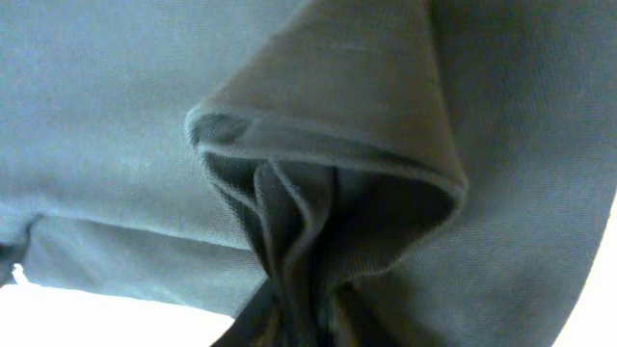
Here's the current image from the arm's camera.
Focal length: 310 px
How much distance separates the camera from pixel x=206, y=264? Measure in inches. About 6.1 inches.
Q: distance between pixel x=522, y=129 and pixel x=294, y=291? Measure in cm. About 8.5 centimetres.
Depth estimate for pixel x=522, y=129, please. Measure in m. About 0.097 metres.
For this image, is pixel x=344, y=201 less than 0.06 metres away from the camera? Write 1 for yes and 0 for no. 0
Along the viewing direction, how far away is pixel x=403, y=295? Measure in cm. About 12.4 centimetres.
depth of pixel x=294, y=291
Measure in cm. About 7.6 centimetres.
